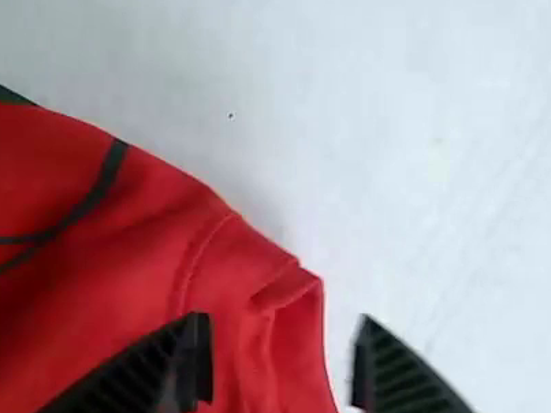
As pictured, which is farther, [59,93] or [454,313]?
[454,313]

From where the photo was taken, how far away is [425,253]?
177mm

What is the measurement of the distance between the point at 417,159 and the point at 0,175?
109 millimetres

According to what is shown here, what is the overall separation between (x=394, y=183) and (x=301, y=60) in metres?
0.042

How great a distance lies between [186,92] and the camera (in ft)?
0.527

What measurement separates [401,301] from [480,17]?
3.14 inches

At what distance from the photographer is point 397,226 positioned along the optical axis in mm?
175

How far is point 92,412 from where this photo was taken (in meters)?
0.098

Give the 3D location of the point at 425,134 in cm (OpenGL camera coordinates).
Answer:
(4.1, 1.9, -17.3)

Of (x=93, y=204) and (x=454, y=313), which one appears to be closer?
(x=93, y=204)

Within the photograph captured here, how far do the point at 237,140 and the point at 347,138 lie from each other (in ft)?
0.099

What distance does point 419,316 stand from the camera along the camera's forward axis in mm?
179

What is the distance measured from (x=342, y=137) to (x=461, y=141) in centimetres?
3.4

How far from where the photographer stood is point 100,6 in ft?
0.508

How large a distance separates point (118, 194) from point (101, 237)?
11mm

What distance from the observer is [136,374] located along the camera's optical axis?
110 millimetres

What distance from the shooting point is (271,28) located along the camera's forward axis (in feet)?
0.533

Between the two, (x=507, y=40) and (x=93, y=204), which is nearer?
(x=93, y=204)

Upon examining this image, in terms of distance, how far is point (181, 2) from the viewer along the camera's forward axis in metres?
0.158

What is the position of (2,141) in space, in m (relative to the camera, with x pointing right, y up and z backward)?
(-0.066, 0.016, -0.148)

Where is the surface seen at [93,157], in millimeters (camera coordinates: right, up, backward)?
(-45, 12, -150)
